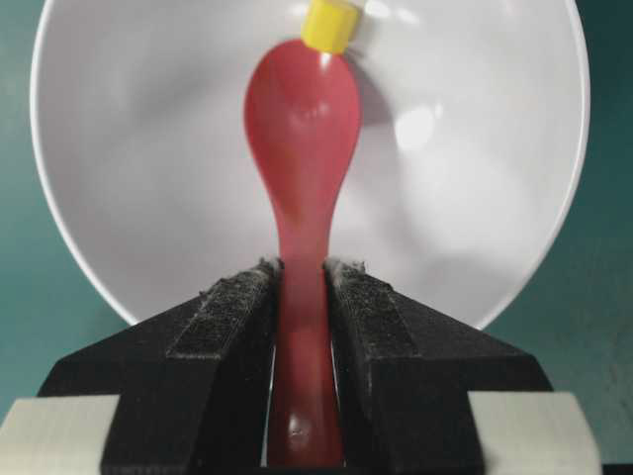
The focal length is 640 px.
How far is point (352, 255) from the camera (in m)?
0.224
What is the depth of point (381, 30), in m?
0.223
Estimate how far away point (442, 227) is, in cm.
21.0
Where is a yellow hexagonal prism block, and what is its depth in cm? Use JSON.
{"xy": [331, 24], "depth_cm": 20.2}
